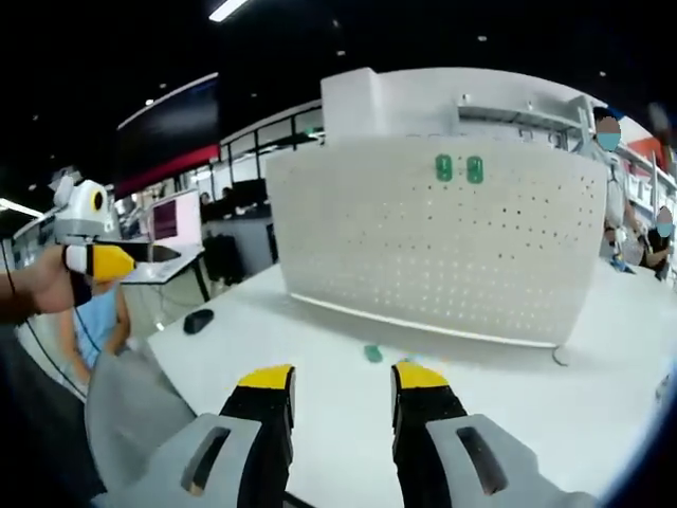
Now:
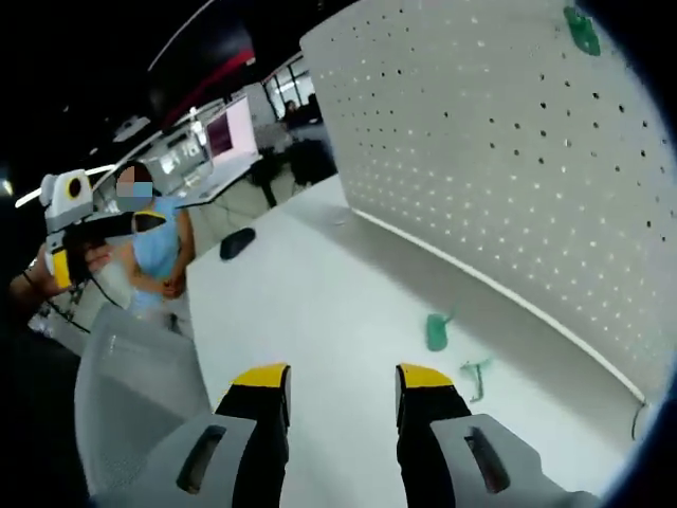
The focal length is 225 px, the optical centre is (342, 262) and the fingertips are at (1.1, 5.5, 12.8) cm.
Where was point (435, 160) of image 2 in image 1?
[354, 257]
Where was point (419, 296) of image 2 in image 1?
[356, 338]
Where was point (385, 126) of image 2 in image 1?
[319, 237]
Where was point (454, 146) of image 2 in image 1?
[368, 247]
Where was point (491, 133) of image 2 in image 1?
[393, 238]
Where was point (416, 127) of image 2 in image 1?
[340, 237]
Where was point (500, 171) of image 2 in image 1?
[401, 258]
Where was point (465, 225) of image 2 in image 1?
[389, 294]
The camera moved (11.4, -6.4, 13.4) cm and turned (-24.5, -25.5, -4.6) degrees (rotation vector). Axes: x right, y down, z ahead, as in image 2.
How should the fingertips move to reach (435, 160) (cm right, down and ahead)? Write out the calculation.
Same point in image 1: (354, 257)
Lens distortion: too large to triangulate
Depth by eye ≈ 22.5 cm
Right of the camera ≈ 10.7 cm
Down from the camera ≈ -11.8 cm
Offset = (right, down, depth) − fingertips = (10.7, -11.8, 22.5) − (1.1, 5.5, 12.8) = (9.6, -17.3, 9.7) cm
Between the fingers? no
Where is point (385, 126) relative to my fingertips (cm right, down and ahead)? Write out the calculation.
Same point in image 1: (319, 237)
Lens distortion: too large to triangulate
Depth by eye ≈ 25.0 cm
Right of the camera ≈ 5.6 cm
Down from the camera ≈ -17.7 cm
Offset = (right, down, depth) − fingertips = (5.6, -17.7, 25.0) − (1.1, 5.5, 12.8) = (4.5, -23.2, 12.2) cm
Between the fingers? no
